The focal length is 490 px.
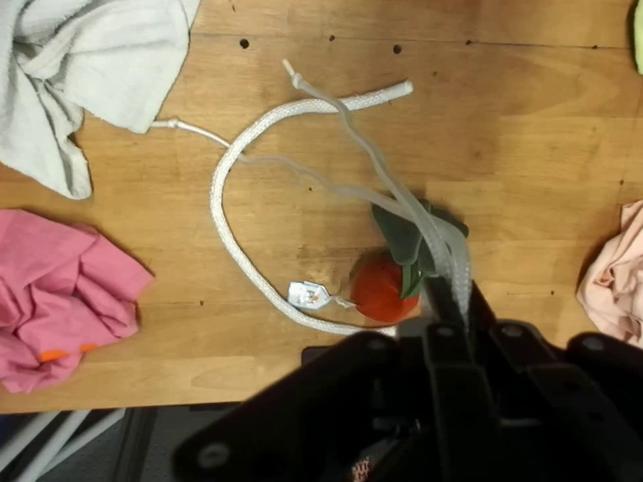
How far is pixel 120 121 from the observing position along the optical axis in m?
0.52

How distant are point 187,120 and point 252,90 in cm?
7.7

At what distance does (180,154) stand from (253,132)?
0.08 meters

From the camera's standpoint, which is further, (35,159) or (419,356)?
(35,159)

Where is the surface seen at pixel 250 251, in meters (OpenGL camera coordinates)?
(-0.084, -0.013, -0.599)

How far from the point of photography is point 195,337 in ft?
2.10

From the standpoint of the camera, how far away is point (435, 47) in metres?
0.52

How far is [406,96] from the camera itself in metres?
0.54

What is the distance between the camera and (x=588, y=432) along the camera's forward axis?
0.265ft

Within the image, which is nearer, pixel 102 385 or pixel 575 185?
pixel 575 185

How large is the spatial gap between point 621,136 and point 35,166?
0.64 meters

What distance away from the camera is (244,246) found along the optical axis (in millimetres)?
597

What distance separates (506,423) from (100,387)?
2.204 ft

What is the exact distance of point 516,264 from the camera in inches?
24.25

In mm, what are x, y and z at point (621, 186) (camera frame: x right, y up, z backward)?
(372, 68, -582)

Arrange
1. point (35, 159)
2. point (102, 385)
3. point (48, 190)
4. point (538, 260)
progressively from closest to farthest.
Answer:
1. point (35, 159)
2. point (48, 190)
3. point (538, 260)
4. point (102, 385)

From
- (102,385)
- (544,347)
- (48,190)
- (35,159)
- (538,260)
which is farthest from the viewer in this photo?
(102,385)

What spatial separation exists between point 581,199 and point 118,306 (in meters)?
0.57

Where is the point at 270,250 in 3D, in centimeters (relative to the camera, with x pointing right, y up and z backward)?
(-6.0, -1.2, -60.0)

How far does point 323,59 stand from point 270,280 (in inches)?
10.47

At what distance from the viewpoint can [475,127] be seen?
55.2 cm

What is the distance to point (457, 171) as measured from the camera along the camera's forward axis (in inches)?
22.41
